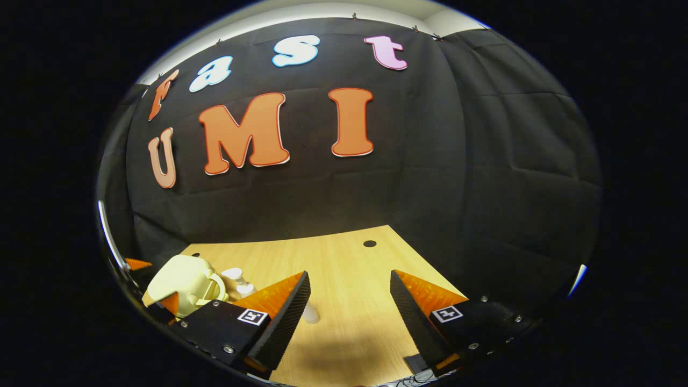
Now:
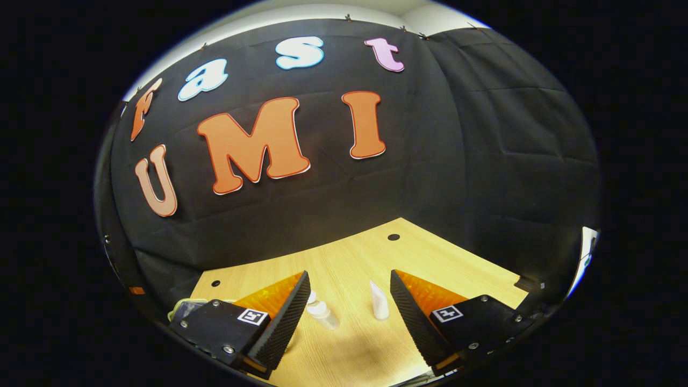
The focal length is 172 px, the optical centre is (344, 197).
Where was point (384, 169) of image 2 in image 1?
[370, 170]
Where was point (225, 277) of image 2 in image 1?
[206, 251]
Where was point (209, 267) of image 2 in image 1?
[196, 241]
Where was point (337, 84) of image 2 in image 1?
[327, 80]
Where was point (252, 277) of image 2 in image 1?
[225, 255]
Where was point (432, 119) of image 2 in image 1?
[433, 121]
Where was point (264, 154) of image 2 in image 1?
[248, 143]
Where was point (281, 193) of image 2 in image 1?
[262, 180]
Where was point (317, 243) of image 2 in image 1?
[292, 236]
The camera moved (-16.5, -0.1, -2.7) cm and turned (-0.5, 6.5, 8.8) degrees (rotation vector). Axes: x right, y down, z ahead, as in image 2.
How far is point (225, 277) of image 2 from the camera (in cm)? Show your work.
Same point in image 1: (206, 251)
Lens distortion: too large to triangulate
Estimated depth: about 56.4 cm
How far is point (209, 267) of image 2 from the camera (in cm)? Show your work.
Same point in image 1: (196, 241)
Lens distortion: too large to triangulate
Estimated depth: about 57.9 cm
